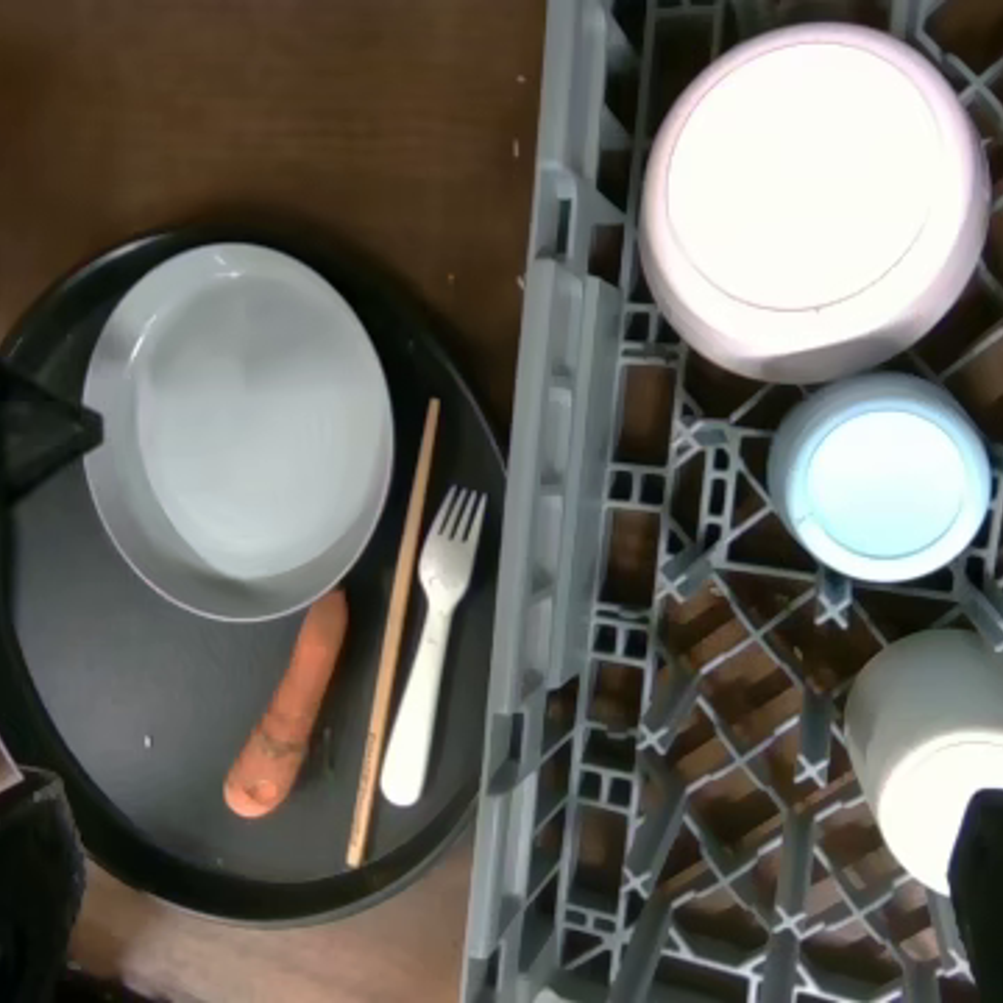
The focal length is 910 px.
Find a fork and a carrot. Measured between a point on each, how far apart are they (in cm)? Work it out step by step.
Fork: pixel (447, 555), depth ≈ 42.1 cm
Carrot: pixel (263, 778), depth ≈ 44.8 cm
Offset in the image plane ≈ 14.6 cm
Depth offset = 44.8 − 42.1 = 2.7 cm
Straight-line distance = √(offset in the image plane² + depth offset²) = √(14.6² + 2.7²) = 14.8 cm
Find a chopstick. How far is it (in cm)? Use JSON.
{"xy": [430, 436], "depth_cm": 42.6}
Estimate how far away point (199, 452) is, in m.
0.478
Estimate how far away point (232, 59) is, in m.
0.459
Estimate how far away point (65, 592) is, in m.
0.519
